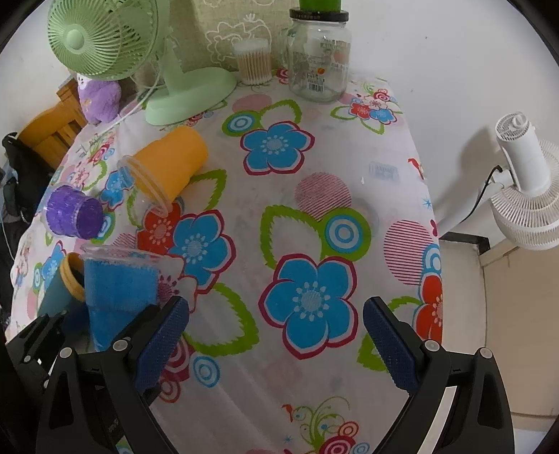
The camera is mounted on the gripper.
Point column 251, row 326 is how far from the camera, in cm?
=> It's roughly 16.2 cm from the lens.
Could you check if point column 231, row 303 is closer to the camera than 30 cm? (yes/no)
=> Yes
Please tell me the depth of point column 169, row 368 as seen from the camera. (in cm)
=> About 14.7 cm.
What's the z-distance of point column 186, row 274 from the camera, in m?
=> 0.185 m or so.
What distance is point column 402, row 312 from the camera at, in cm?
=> Point column 402, row 312 sits about 15.6 cm away.
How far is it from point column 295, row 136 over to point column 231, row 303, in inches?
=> That's roughly 7.8 in.
